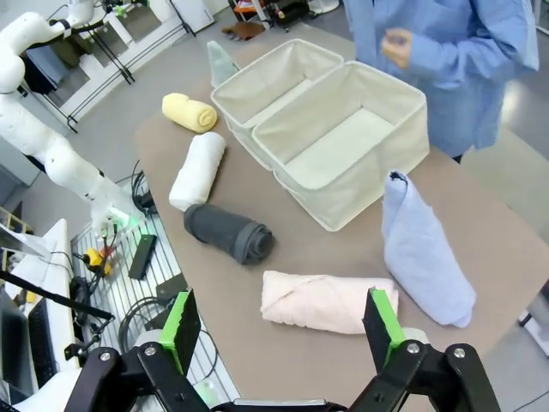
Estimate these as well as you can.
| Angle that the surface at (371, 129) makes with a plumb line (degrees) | 89 |
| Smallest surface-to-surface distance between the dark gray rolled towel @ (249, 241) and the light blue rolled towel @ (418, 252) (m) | 0.21 |
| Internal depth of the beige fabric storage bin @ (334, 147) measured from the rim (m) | 0.14 |
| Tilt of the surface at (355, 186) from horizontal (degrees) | 89 |
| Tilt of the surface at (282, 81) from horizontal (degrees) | 86 |
